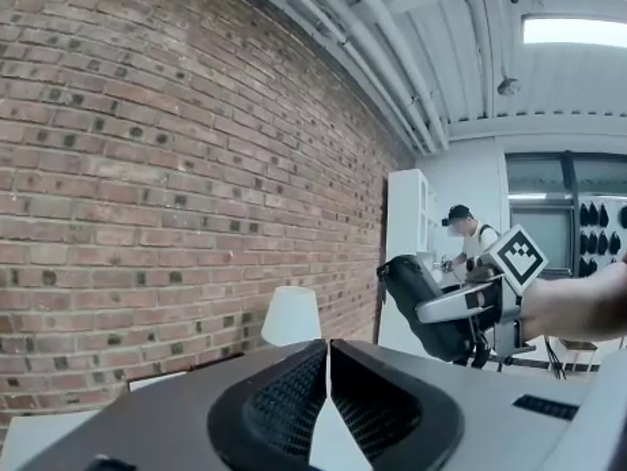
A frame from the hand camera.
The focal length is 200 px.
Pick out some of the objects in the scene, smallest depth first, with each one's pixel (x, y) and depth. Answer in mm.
1. white lamp: [291, 317], 655 mm
2. white cabinet: [414, 217], 1521 mm

